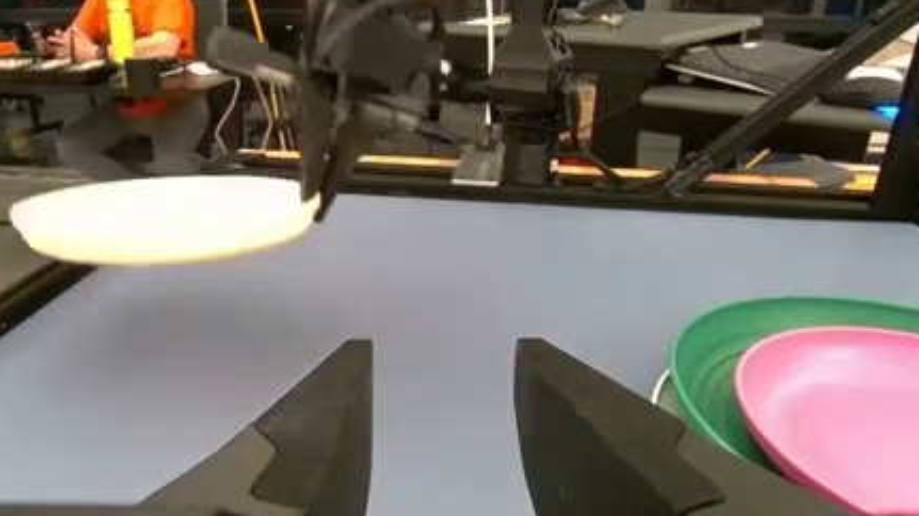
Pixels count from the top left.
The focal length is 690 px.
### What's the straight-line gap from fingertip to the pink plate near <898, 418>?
14.6 inches

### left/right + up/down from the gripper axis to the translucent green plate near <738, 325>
8.2 inches to the right, 5.2 inches down

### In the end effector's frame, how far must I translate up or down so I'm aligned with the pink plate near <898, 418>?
6.0 inches down

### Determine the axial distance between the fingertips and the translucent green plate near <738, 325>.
10.9 inches

